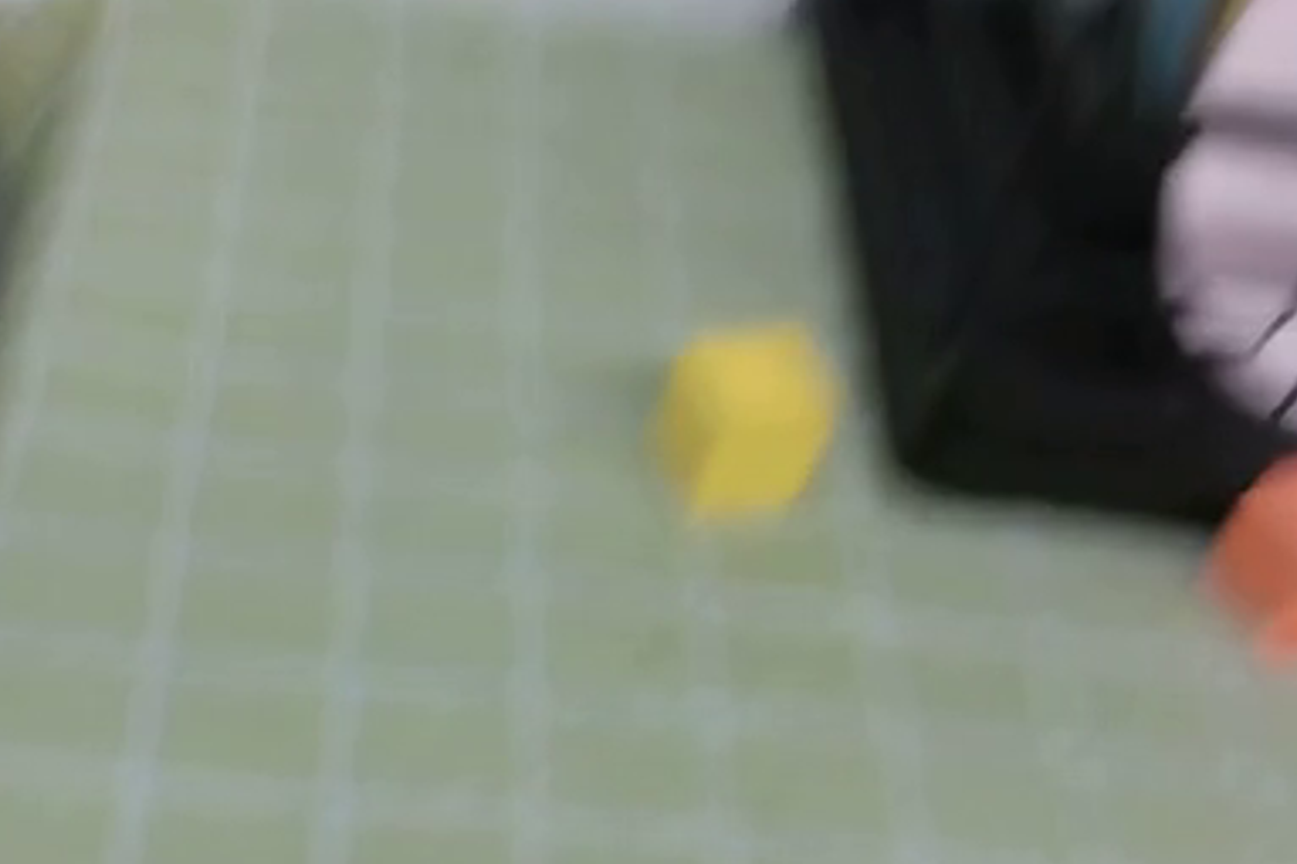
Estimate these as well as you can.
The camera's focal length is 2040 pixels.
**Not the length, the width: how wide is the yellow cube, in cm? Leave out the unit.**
5.5

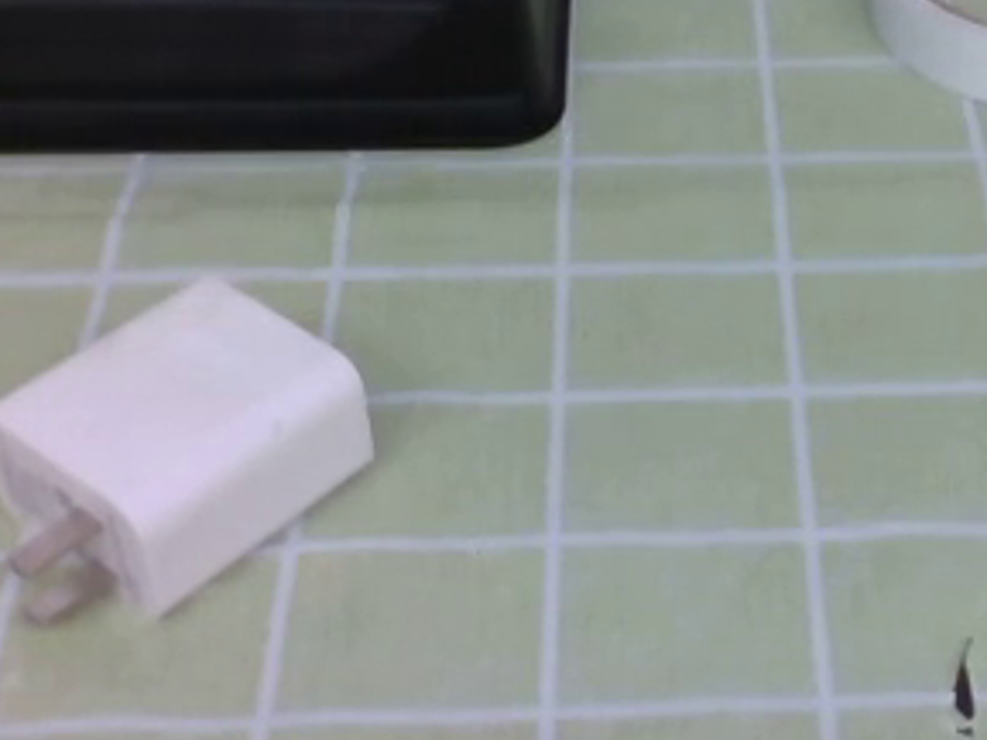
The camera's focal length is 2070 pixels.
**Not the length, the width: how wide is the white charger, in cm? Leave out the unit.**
6.4

